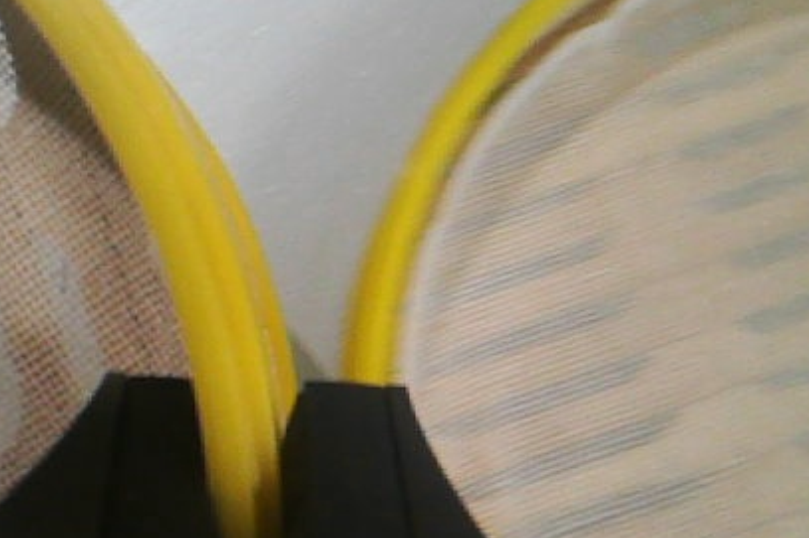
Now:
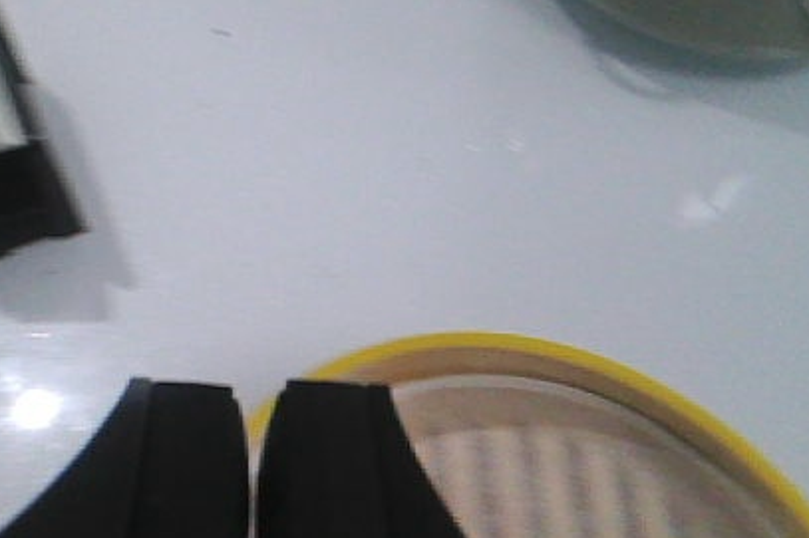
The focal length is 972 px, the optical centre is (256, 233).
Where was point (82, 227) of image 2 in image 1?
out of view
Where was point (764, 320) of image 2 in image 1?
out of view
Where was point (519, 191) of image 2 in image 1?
out of view
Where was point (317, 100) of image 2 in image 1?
out of view
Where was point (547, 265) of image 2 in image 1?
out of view
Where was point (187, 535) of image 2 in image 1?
on the gripper
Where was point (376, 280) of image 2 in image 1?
out of view
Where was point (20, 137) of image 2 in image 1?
out of view
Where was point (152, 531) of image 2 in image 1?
on the gripper
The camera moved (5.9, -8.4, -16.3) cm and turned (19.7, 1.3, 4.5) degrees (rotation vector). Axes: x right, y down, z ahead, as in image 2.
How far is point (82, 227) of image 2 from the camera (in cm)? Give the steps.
In image 1: out of view, so can't triangulate
Depth by eye ≈ 50.4 cm
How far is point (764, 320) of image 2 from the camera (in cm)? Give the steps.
In image 1: out of view, so can't triangulate
Depth by eye ≈ 46.6 cm
